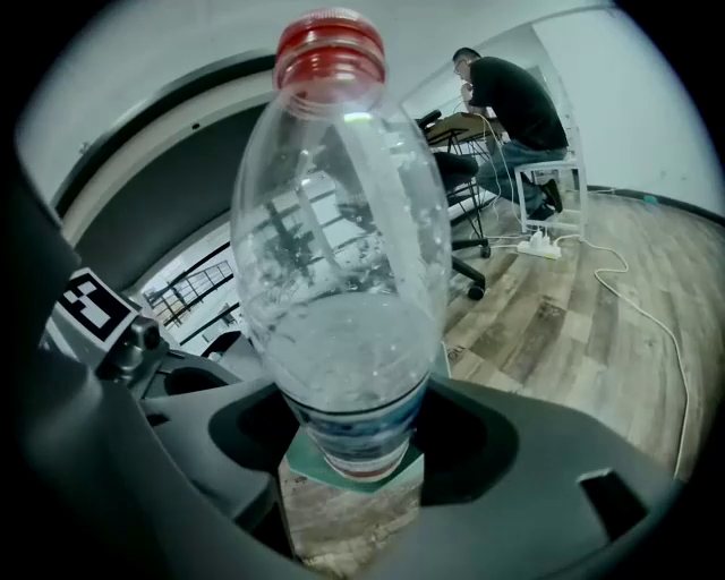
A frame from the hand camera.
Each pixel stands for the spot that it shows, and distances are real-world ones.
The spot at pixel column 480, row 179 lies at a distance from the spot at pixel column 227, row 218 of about 143.6cm.
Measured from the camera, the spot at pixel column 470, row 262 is 79.7cm away.
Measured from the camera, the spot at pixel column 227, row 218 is 64.2cm away.
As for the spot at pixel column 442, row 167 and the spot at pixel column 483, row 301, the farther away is the spot at pixel column 483, row 301.
